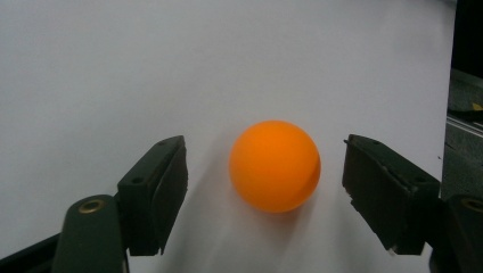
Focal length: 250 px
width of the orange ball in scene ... 1.5 inches
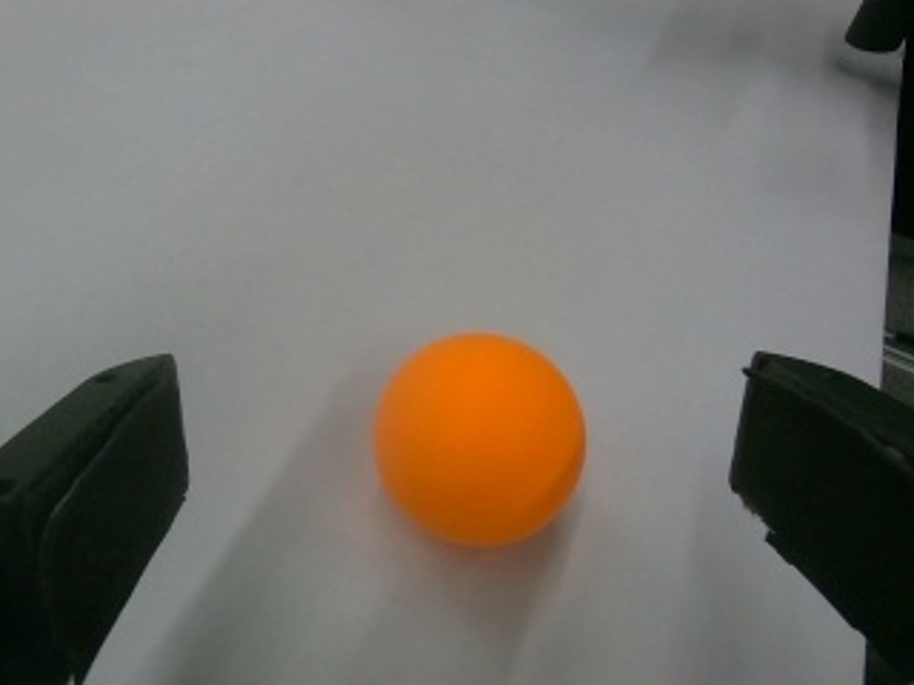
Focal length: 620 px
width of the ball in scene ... 1.5 inches
